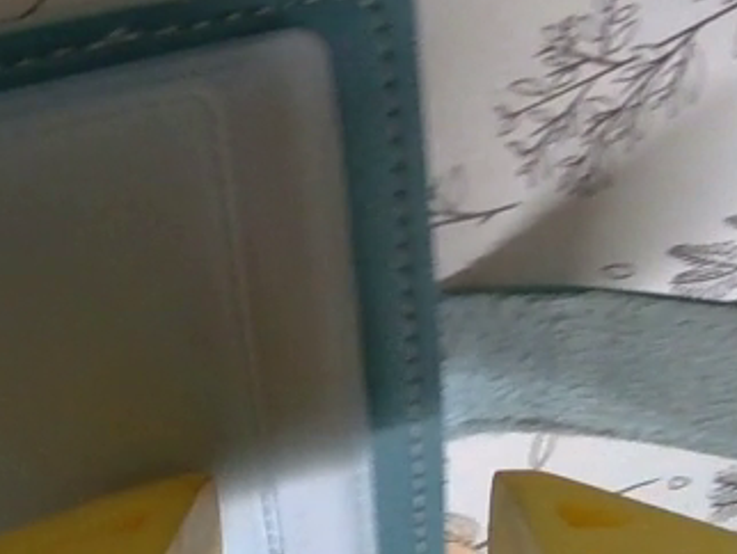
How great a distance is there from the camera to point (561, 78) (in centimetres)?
10.1

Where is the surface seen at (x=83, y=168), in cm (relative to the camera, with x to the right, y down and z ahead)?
(-2.5, -1.0, 7.8)

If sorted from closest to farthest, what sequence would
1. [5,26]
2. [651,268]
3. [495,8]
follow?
[5,26] → [495,8] → [651,268]

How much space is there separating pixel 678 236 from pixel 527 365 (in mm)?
30

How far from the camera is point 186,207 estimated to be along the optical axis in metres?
0.083

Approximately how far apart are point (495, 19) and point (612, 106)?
0.84 inches

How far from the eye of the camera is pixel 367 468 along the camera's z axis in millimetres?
106

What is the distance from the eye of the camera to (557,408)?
0.372ft

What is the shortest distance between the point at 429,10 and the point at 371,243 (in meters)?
0.025

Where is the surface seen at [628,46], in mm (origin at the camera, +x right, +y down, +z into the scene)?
(30, -27, 103)

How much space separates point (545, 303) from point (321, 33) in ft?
0.142

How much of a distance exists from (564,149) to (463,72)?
0.019 meters

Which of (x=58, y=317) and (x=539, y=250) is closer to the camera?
(x=58, y=317)

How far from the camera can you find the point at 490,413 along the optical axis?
0.115 m

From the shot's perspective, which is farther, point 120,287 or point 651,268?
point 651,268

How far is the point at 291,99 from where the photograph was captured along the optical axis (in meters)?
0.082

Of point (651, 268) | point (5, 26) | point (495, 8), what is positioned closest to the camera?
point (5, 26)

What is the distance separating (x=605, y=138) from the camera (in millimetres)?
108

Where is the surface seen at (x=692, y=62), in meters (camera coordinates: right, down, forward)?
(0.040, -0.026, 0.109)

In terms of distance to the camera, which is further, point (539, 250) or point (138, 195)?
point (539, 250)

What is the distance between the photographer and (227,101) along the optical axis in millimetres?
80

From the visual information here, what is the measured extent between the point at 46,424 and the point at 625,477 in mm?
91

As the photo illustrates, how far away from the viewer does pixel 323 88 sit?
0.273ft
